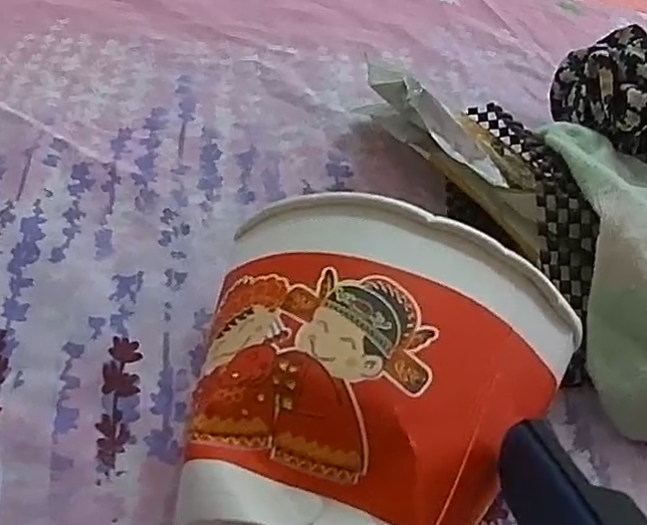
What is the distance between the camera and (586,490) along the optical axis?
0.288 ft

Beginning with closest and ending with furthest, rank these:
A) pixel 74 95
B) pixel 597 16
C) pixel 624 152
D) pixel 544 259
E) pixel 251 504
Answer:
pixel 251 504, pixel 544 259, pixel 624 152, pixel 74 95, pixel 597 16

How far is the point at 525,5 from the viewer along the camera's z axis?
15.19 inches

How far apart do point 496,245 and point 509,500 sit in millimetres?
54

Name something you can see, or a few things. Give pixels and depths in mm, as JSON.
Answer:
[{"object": "red paper cup", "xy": [357, 394], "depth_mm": 108}, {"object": "checkered wrapper", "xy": [548, 213], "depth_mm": 178}]

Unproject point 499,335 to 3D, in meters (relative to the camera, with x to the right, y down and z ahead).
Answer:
(0.036, 0.015, 0.123)

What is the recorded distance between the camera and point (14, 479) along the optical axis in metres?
0.126

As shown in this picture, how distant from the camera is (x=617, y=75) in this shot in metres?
0.215

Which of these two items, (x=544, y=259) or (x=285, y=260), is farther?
(x=544, y=259)

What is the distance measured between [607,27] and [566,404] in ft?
1.099

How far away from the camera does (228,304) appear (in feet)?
0.427

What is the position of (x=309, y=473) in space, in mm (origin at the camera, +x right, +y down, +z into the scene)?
(-2, 37, 104)

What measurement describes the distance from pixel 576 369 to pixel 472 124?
0.093 m

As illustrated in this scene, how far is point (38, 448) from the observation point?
0.133 meters

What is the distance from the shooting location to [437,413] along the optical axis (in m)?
0.110

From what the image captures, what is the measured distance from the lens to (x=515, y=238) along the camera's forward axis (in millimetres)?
189

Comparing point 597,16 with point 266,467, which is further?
point 597,16

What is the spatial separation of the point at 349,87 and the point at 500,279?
0.161 meters
